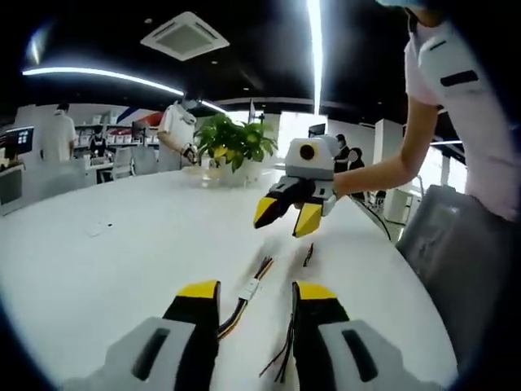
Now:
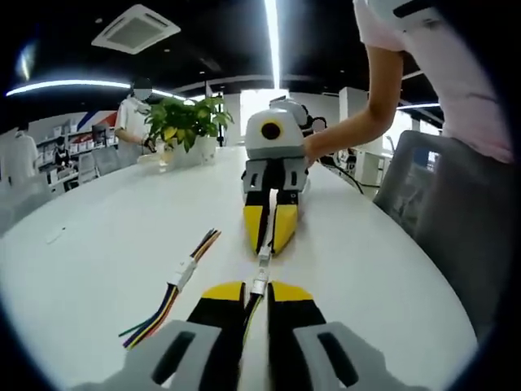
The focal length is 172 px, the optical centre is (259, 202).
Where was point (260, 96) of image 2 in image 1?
[299, 120]
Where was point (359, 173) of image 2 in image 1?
[387, 209]
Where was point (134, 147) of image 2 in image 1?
[174, 153]
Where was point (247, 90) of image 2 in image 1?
[288, 112]
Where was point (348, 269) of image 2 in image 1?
[368, 299]
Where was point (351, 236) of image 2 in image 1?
[373, 274]
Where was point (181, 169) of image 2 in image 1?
[225, 186]
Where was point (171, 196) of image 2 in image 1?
[221, 215]
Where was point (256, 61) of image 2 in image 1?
[298, 85]
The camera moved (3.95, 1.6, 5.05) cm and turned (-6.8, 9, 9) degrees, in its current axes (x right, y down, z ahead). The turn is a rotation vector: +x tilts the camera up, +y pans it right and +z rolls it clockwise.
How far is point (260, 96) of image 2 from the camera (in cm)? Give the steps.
Match in image 1: (299, 120)
Lens distortion: too large to triangulate
Depth by eye ≈ 493.5 cm
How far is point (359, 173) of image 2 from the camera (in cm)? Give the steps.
Match in image 1: (387, 209)
Lens distortion: too large to triangulate
Depth by eye ≈ 336.4 cm
